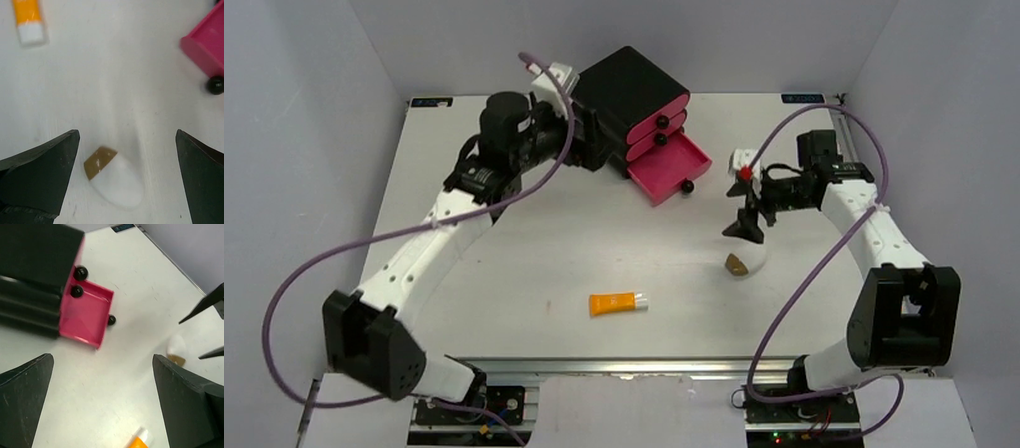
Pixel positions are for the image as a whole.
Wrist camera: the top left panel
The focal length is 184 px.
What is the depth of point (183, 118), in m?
0.296
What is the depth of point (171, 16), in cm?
30.6
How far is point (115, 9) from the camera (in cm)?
29.3
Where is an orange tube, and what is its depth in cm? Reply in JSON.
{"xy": [29, 16], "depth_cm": 25.5}
